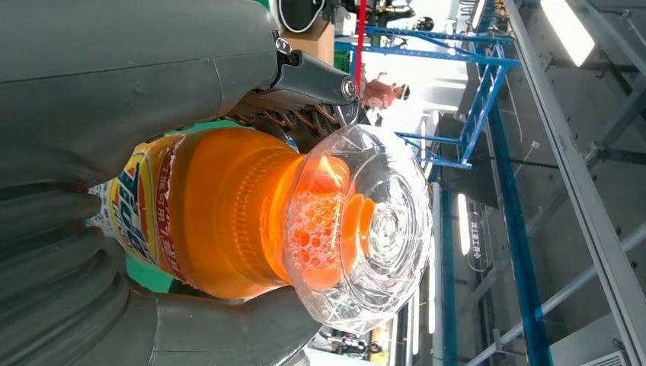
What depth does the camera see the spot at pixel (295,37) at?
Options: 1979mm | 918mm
918mm
